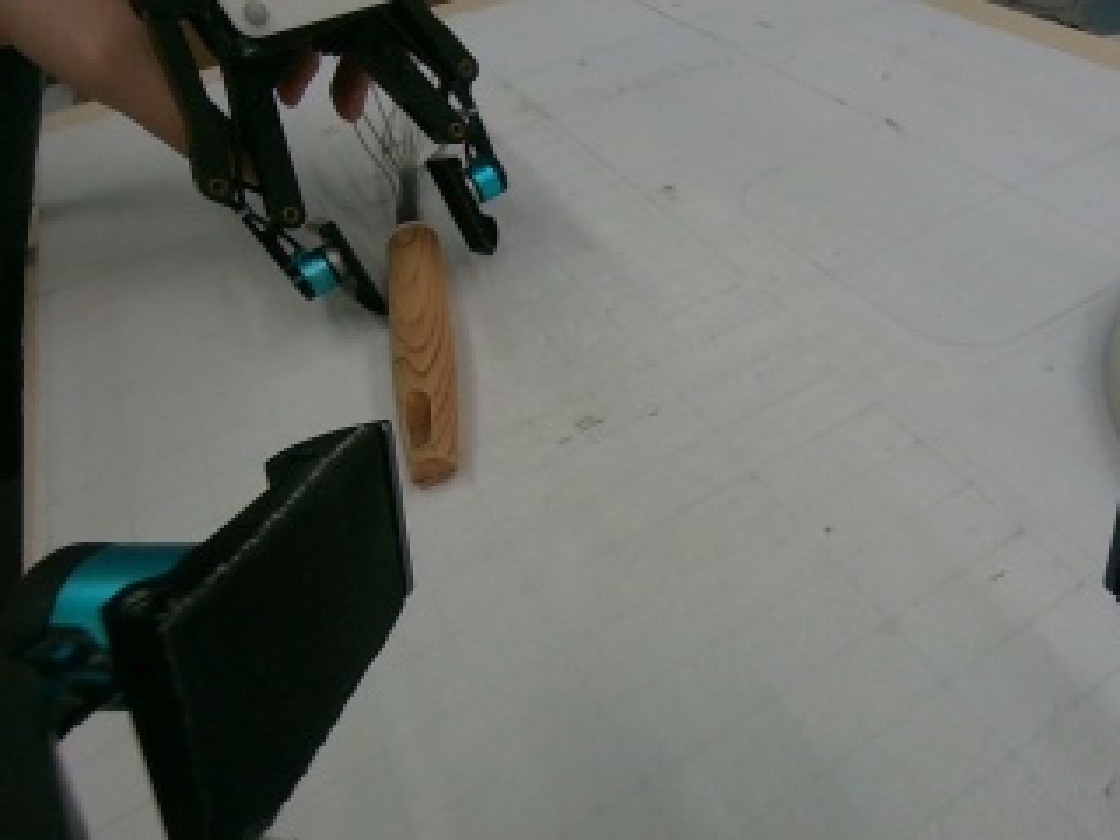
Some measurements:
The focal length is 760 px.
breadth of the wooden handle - 2.0 cm
